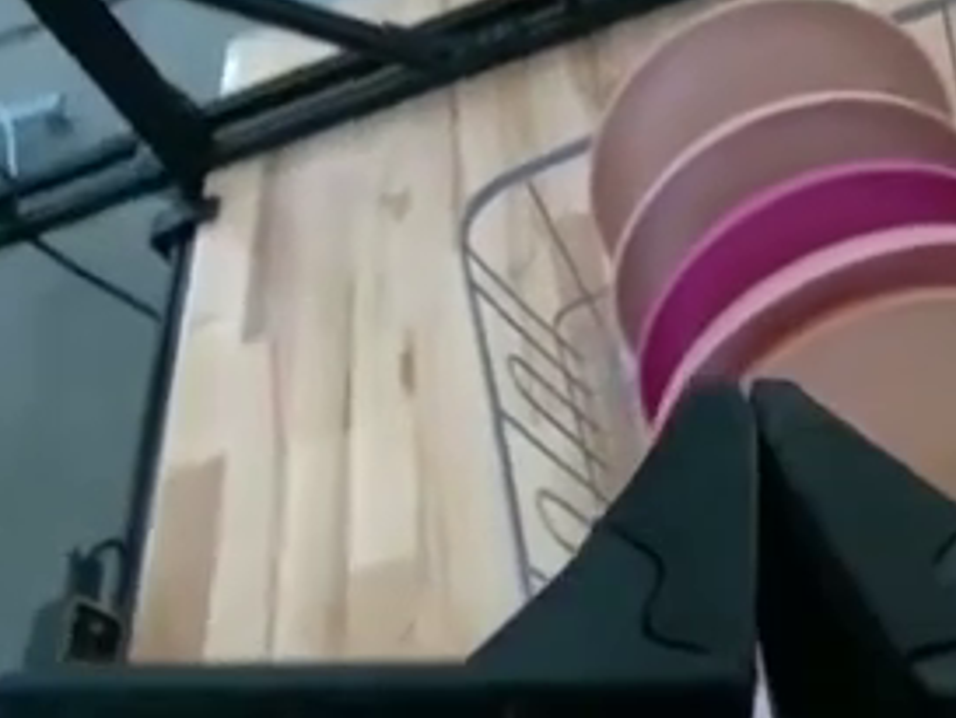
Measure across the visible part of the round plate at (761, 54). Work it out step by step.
Physical size ≈ 16.5 cm
Edge pixels: (592, 153), (903, 35)
Apparent size = √((903 - 592)² + (153 - 35)²) = 333 px
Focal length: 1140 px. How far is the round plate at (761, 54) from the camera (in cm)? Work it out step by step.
Distance from the camera = focal length × physical size / apparent size = 1140 × 16.5 / 333 = 56.5 cm
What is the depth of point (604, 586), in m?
0.066
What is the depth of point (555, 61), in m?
0.899
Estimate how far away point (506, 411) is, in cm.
68.1
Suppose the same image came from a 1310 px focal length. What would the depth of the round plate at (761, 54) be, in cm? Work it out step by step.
Distance from the camera = focal length × physical size / apparent size = 1310 × 16.5 / 333 = 64.9 cm
